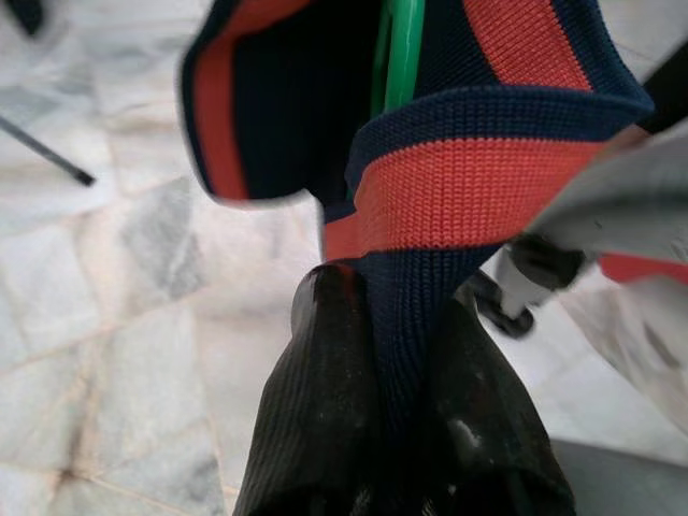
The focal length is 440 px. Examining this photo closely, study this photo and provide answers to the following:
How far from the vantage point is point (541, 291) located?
509 mm

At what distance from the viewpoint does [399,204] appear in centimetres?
6.2

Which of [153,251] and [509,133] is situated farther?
[153,251]

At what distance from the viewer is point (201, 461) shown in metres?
0.75

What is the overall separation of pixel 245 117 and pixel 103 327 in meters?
0.83

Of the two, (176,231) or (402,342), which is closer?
(402,342)

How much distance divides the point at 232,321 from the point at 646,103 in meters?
0.82

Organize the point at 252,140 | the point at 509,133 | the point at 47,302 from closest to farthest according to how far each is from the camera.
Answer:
the point at 509,133, the point at 252,140, the point at 47,302

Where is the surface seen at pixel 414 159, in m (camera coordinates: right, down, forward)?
(0.009, -0.013, 0.059)

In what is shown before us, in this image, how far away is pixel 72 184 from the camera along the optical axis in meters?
0.90

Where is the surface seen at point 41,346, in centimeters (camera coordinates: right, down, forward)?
(-58.1, 16.9, 80.7)

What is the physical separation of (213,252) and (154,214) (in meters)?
0.15

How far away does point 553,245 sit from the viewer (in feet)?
1.44

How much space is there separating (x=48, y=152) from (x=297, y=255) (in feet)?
1.71

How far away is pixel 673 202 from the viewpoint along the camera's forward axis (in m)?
0.29

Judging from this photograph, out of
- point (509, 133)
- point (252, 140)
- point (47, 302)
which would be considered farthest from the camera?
point (47, 302)

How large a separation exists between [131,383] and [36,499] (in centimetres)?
23.1

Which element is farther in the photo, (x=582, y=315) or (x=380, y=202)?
(x=582, y=315)

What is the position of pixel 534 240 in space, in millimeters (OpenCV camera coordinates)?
(194, -18, 456)

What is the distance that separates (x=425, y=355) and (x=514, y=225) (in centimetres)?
2.3

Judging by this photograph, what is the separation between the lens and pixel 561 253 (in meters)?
0.44

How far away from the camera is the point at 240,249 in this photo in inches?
33.92

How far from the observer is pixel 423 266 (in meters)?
0.06
